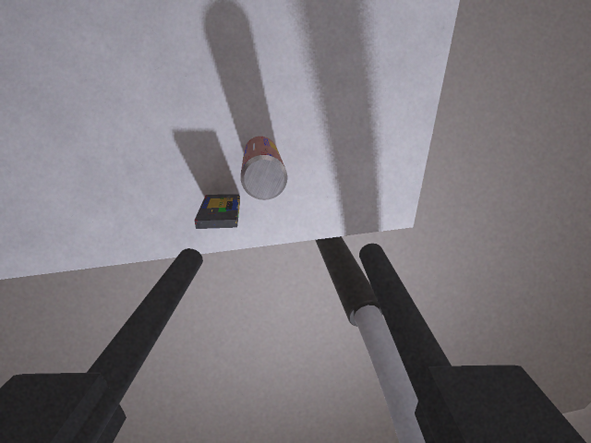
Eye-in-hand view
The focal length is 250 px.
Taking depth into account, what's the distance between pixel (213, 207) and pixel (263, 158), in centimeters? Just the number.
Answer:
14.3
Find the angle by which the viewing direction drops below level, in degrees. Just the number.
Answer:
61
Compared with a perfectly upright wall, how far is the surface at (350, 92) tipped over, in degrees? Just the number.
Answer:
90
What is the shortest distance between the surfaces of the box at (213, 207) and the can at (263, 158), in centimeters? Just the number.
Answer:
5.2
